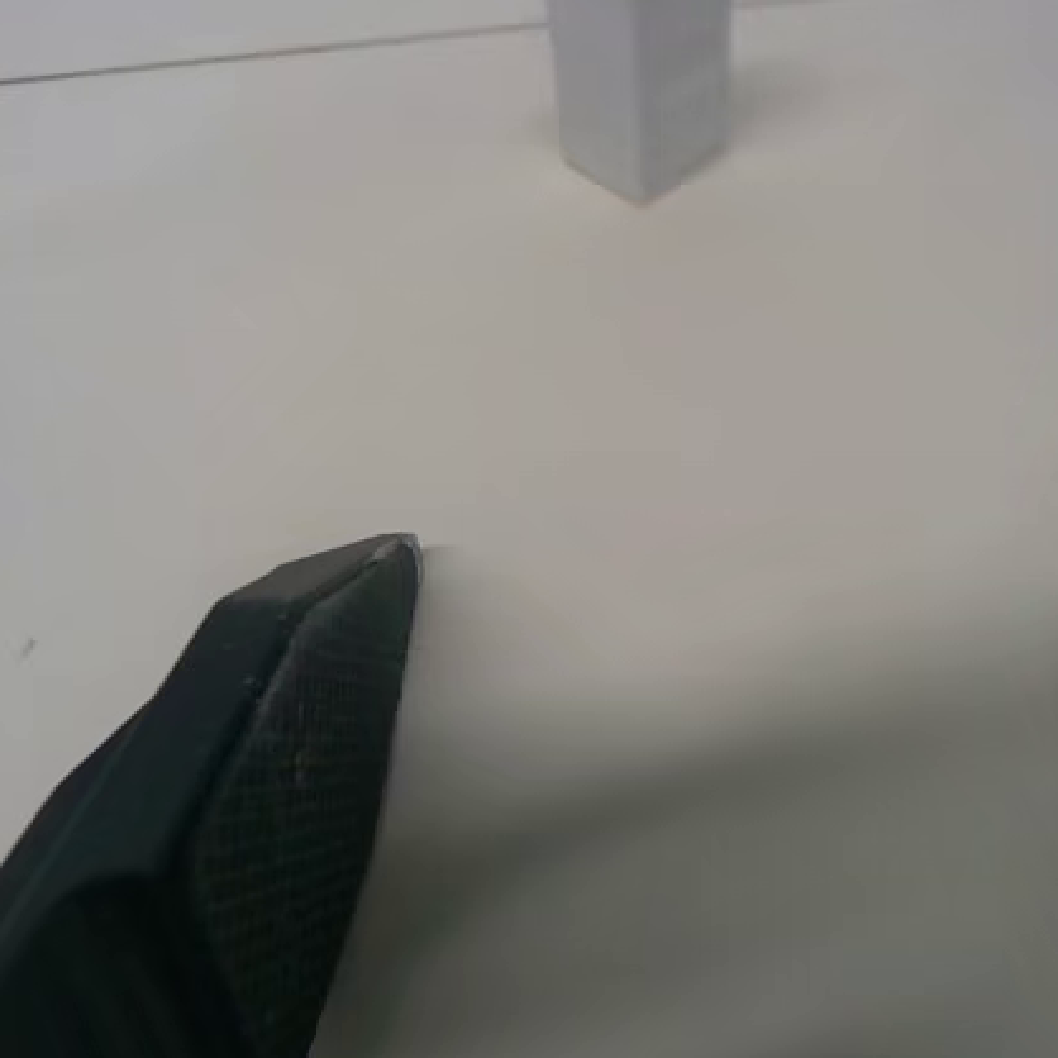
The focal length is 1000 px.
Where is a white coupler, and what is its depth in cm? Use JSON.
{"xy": [639, 39], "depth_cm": 12.0}
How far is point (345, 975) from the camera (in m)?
0.079
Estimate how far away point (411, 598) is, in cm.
9.9
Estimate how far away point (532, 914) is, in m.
0.082
